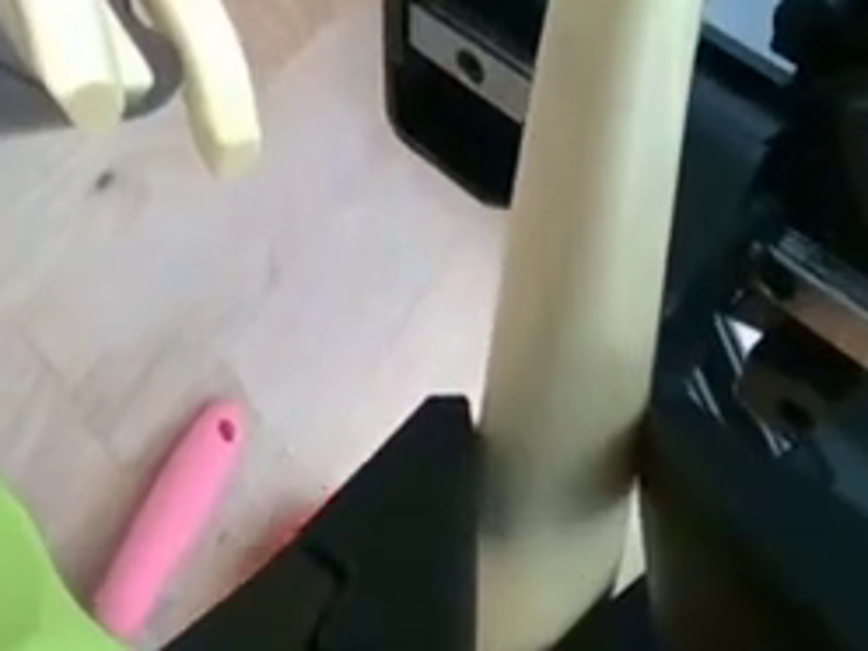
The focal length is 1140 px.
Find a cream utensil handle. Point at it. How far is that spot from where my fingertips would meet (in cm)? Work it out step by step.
Where the fingertips would meet: pixel (551, 435), depth ≈ 11.0 cm
Cream utensil handle: pixel (603, 131), depth ≈ 8.9 cm
Ahead = object depth − fingertip depth = 8.9 − 11.0 = -2.1 cm
Right of the fingertips ≈ 0.2 cm
Down from the fingertips ≈ -2.7 cm
Straight-line distance = √(ahead² + right² + down²) = √((-2.1)² + 0.2² + (-2.7)²) = 3.4 cm
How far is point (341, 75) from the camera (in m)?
0.38
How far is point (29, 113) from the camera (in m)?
0.20
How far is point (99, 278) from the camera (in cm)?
28.4
